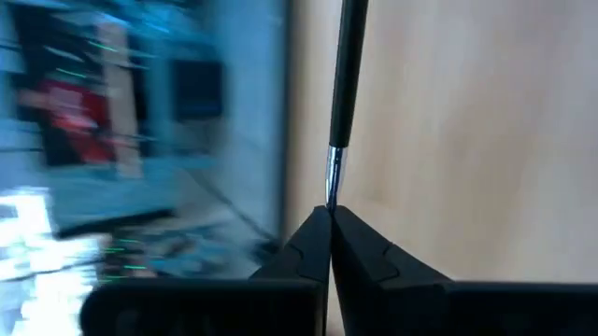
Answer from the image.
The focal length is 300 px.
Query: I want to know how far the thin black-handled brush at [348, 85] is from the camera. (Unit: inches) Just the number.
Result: 3.4
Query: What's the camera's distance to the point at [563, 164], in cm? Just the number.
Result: 16.3
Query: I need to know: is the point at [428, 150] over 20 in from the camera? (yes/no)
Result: No
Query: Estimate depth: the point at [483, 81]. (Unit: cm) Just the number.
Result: 18.9
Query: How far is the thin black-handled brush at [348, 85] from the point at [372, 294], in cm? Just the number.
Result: 5.6
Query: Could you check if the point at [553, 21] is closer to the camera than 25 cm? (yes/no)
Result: Yes
